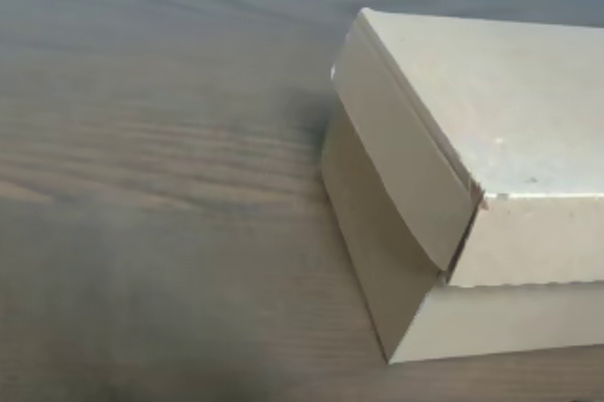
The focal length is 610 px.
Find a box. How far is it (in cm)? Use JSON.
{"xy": [589, 192], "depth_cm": 20.4}
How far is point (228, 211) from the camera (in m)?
0.324
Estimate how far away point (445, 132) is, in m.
0.217
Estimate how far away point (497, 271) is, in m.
0.216
